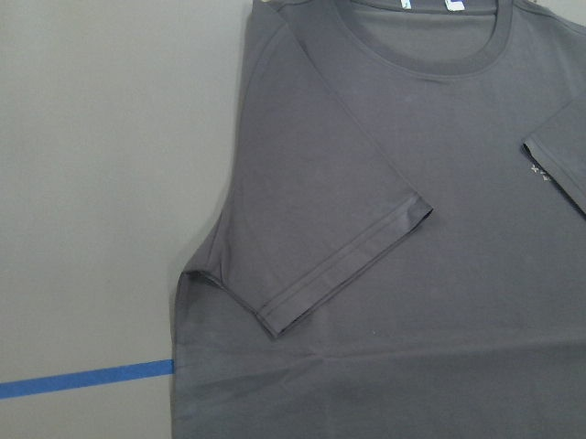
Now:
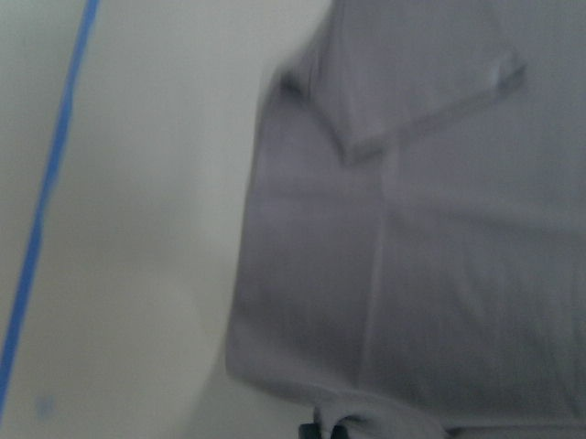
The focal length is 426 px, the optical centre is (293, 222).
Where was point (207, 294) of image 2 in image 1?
out of view
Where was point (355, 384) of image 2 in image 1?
out of view
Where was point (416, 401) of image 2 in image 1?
out of view
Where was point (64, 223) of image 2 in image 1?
out of view
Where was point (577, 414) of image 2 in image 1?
out of view
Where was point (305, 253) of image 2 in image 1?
out of view
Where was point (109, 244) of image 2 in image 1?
out of view
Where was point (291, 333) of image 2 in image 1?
out of view
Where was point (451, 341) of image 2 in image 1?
out of view
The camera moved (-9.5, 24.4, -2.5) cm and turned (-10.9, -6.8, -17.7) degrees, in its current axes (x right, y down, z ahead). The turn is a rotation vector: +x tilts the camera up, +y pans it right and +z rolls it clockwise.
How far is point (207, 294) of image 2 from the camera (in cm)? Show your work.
Match in image 1: out of view, so can't triangulate
Depth by eye ≈ 31.1 cm
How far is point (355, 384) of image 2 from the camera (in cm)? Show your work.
Match in image 1: out of view, so can't triangulate
Depth by eye ≈ 31.1 cm
